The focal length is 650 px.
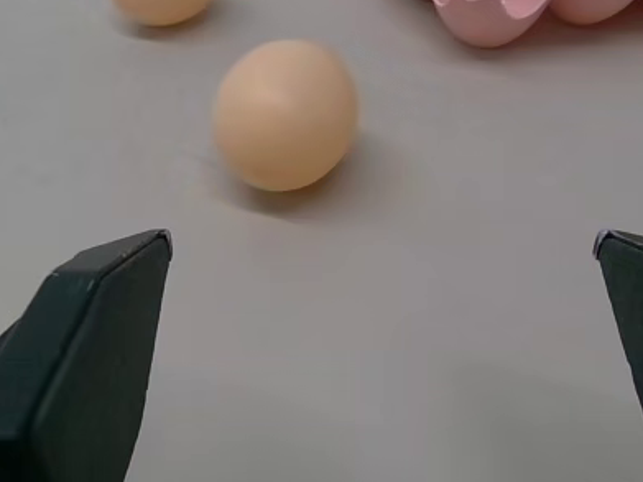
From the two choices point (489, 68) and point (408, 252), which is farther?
point (489, 68)

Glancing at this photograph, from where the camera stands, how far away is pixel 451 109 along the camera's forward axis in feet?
0.717

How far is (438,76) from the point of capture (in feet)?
0.770

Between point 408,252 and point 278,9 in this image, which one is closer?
point 408,252

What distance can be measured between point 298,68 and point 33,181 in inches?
3.30

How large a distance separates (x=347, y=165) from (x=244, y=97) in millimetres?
41

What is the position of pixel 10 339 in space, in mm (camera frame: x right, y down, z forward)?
(-32, 10, 67)

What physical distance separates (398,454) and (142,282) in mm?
58

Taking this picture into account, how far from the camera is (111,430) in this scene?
0.250 feet

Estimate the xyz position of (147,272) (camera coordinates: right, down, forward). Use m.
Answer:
(-0.025, 0.004, 0.092)

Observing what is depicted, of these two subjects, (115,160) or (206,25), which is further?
(206,25)

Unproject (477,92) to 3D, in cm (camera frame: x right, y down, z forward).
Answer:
(5.5, -5.2, 22.7)

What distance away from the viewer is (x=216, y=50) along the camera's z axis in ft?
0.810

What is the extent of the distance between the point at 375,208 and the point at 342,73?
0.039 meters

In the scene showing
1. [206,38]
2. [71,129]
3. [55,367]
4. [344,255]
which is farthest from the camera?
[206,38]

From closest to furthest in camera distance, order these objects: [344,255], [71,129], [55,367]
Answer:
[55,367], [344,255], [71,129]

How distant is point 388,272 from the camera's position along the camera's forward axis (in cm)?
16.3

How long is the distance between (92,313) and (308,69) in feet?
0.386

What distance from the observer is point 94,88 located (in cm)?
22.6

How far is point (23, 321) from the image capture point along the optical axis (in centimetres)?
6.9

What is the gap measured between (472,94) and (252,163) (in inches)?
3.73

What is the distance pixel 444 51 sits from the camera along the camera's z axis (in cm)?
24.9

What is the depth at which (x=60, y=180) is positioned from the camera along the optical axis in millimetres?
188
